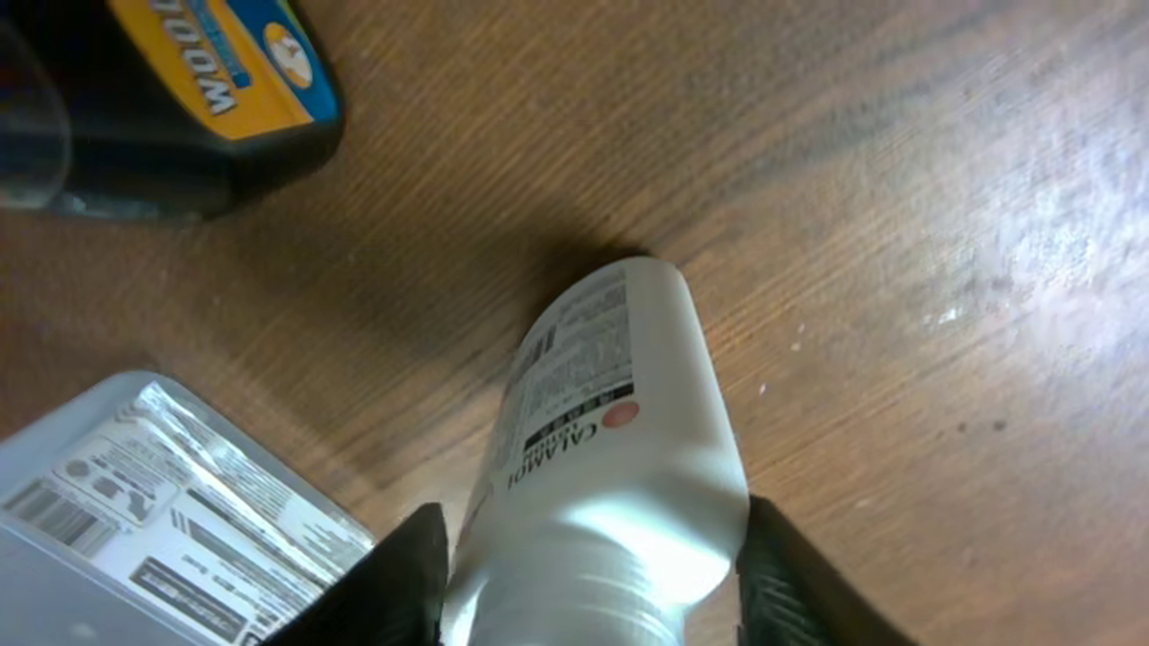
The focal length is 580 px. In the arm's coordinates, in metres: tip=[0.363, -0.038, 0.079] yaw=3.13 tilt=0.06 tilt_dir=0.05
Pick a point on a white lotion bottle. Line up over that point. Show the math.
White lotion bottle: at (618, 431)
Spot straight below the gripper: (587, 315)
Offset right in the image: about 0.008 m
Offset up in the image: about 0.015 m, ignoring height (the point only appears below the landing spot because of the viewpoint)
Image right, in the arm's axes = (cos(yaw), sin(yaw)) = (cos(3.13), sin(3.13)) = (-1.000, 0.012)
Image up, in the arm's axes = (-sin(yaw), cos(yaw)) = (-0.012, -1.000)
Move = offset right * image right + offset up * image up = 0.008 * (-1.000, 0.012) + 0.015 * (-0.012, -1.000) = (-0.008, -0.015) m
Goal = tip + move = (0.363, -0.038) + (-0.008, -0.015) = (0.355, -0.053) m
Distance to move = sqrt((-0.008)^2 + (-0.015)^2) = 0.017 m
Lined up before the move (within 0.02 m)? 0.017 < 0.02, so yes
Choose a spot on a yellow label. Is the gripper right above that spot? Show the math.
Yellow label: at (198, 81)
Spot straight below the gripper: (587, 315)
Offset right in the image: about -0.064 m
Offset up in the image: about 0.066 m
Image right, in the arm's axes = (cos(yaw), sin(yaw)) = (cos(3.13), sin(3.13)) = (-1.000, 0.012)
Image up, in the arm's axes = (-sin(yaw), cos(yaw)) = (-0.012, -1.000)
Move = offset right * image right + offset up * image up = -0.064 * (-1.000, 0.012) + 0.066 * (-0.012, -1.000) = (0.063, -0.067) m
Goal = tip + move = (0.363, -0.038) + (0.063, -0.067) = (0.426, -0.105) m
Distance to move = sqrt(0.063^2 + (-0.067)^2) = 0.092 m
Lined up (within 0.02 m)? 0.092 >= 0.02, so no
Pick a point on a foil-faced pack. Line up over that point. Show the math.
Foil-faced pack: at (162, 521)
Spot straight below the gripper: (587, 315)
Offset right in the image: about -0.111 m
Offset up in the image: about -0.044 m
Image right, in the arm's axes = (cos(yaw), sin(yaw)) = (cos(3.13), sin(3.13)) = (-1.000, 0.012)
Image up, in the arm's axes = (-sin(yaw), cos(yaw)) = (-0.012, -1.000)
Move = offset right * image right + offset up * image up = -0.111 * (-1.000, 0.012) + (-0.044) * (-0.012, -1.000) = (0.112, 0.043) m
Goal = tip + move = (0.363, -0.038) + (0.112, 0.043) = (0.475, 0.005) m
Distance to move = sqrt(0.112^2 + 0.043^2) = 0.120 m
Lined up before the move (within 0.02 m)? 0.120 >= 0.02, so no
